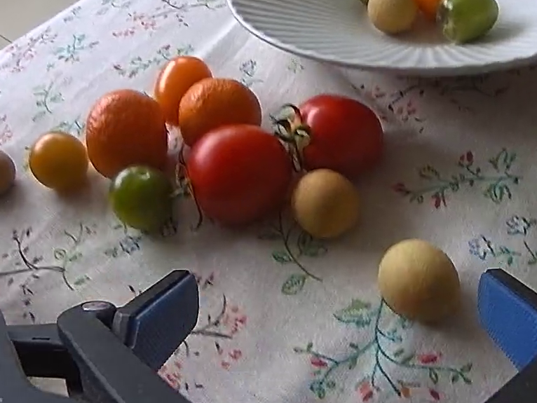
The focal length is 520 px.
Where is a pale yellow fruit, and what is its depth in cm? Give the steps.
Pixel: (418, 279)
Edge pixels: (419, 239), (419, 323)
Apparent size = 323 − 239 = 84 px
Real size ≈ 2.7 cm
Depth = focal length × real size ÷ apparent size = 520 × 2.7 ÷ 84 = 16.7 cm
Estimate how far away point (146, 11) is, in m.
0.35
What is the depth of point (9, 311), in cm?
18.1
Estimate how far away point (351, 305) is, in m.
0.17
